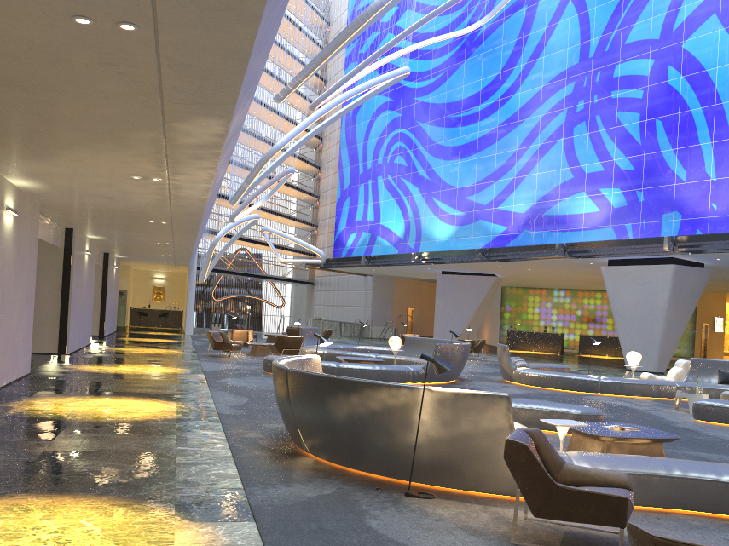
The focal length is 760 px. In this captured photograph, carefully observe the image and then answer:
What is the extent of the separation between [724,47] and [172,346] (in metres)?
21.6

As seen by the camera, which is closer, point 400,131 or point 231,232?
point 400,131

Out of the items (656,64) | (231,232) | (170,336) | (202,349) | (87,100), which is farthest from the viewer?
(231,232)

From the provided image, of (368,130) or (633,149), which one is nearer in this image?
(633,149)

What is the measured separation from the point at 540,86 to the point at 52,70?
97.8 feet

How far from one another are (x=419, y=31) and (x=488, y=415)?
3826cm

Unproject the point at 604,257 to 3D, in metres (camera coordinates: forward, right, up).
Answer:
(29.16, 9.22, 0.58)

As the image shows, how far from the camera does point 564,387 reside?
18004 mm

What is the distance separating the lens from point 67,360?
60.9ft

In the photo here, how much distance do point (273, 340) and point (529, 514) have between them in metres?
27.0

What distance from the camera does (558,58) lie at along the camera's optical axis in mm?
32675

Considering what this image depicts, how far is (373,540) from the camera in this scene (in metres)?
5.34

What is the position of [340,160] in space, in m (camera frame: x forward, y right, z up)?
(48.64, -1.53, 7.17)

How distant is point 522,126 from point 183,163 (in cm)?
2651

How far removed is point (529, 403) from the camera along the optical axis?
11318mm

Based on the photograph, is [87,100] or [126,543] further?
[87,100]

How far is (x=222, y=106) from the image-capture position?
704 cm

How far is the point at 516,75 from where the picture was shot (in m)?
34.9

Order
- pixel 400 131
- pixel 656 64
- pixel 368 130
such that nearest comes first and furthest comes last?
pixel 656 64, pixel 400 131, pixel 368 130

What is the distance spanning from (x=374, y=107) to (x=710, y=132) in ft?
75.2

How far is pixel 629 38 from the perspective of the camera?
29452 millimetres

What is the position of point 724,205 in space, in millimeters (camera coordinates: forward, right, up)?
(25407, 11965, 2229)

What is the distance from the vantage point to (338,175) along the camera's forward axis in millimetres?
48697
